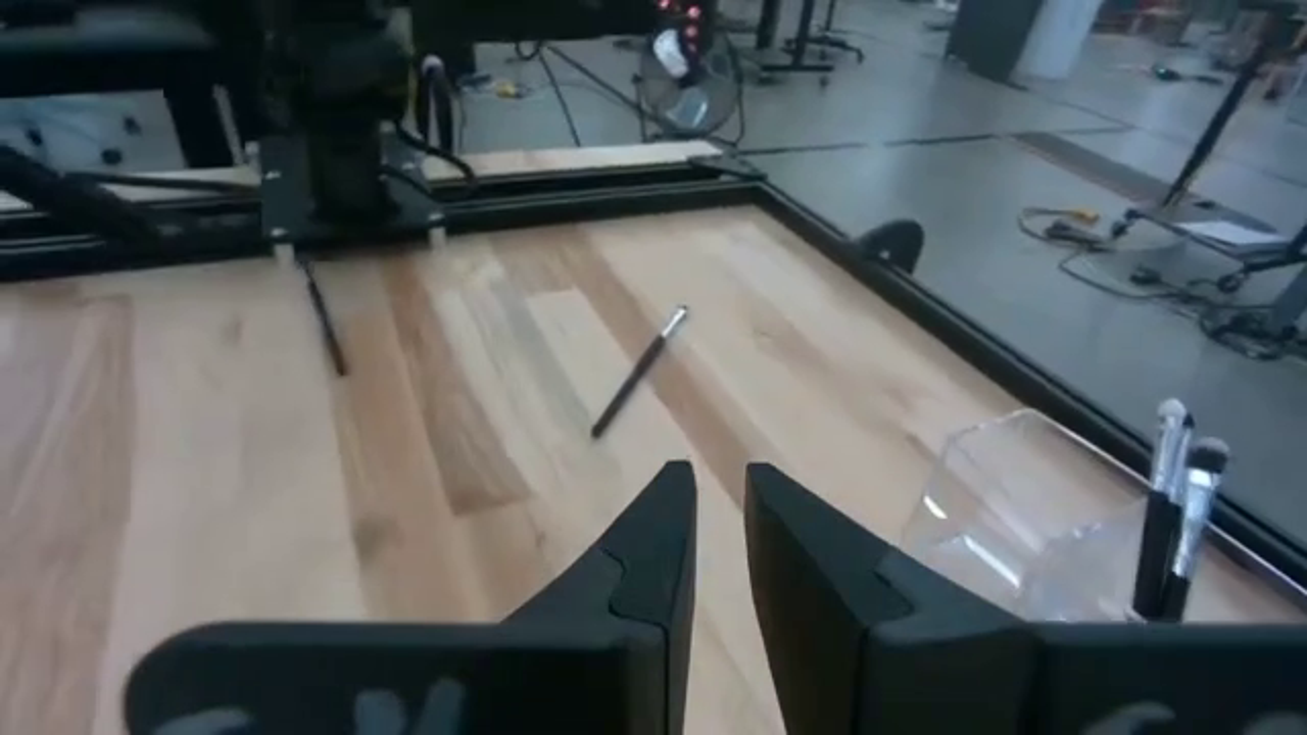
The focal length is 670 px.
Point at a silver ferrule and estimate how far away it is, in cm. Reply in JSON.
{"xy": [1199, 480], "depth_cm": 23.6}
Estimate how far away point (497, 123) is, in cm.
316.5
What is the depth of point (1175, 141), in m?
3.74
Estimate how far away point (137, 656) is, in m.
0.24
